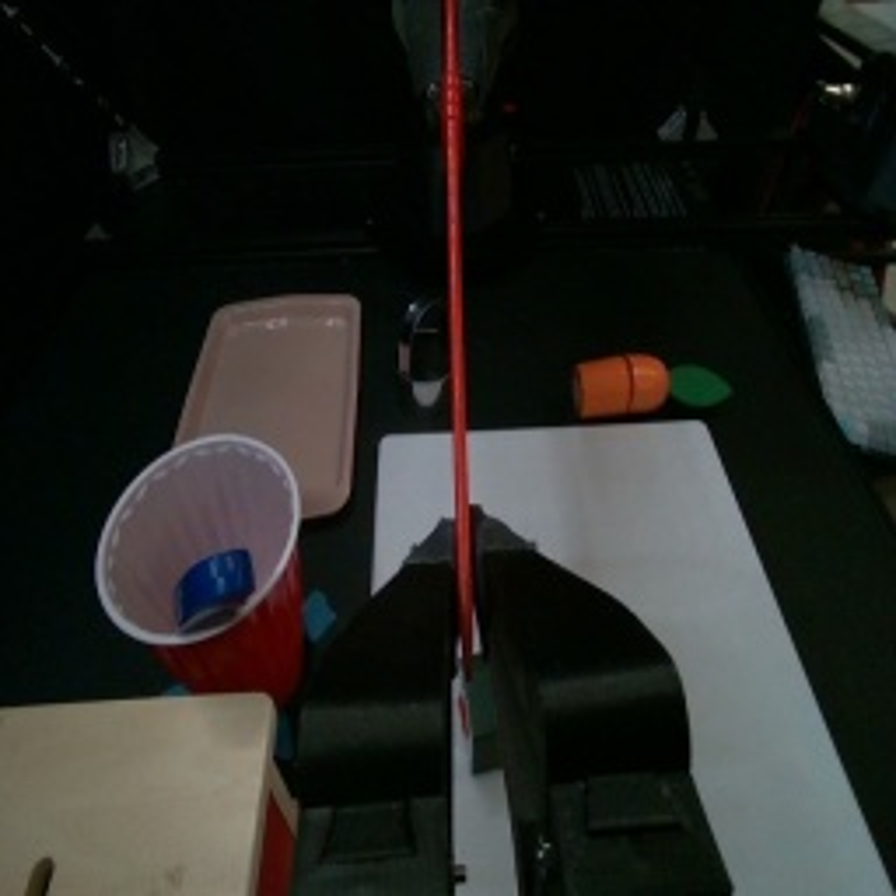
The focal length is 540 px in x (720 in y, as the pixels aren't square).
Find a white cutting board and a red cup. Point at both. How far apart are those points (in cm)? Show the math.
White cutting board: at (649, 516), depth ≈ 39.6 cm
Red cup: at (211, 495), depth ≈ 31.8 cm
Difference in the image plane ≈ 28.8 cm
Depth difference = 39.6 - 31.8 = 7.8 cm
Straight-line distance = √(difference in the image plane² + depth difference²) = √(28.8² + 7.8²) = 29.8 cm
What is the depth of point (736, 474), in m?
0.417
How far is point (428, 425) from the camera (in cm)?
45.0
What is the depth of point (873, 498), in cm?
40.3
